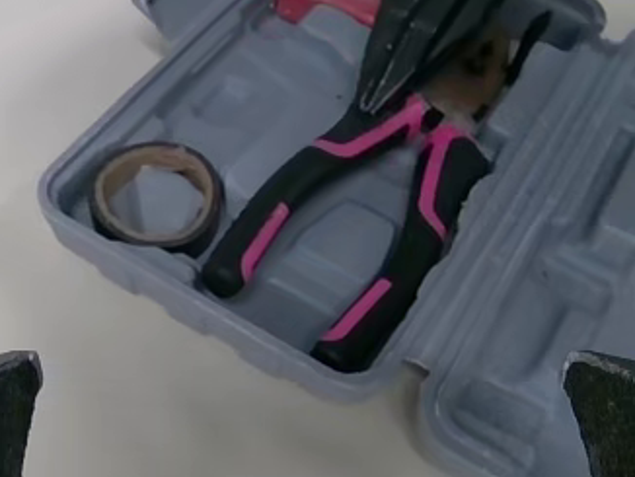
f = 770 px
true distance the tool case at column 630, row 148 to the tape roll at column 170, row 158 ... 6 in
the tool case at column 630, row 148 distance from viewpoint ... 10 in
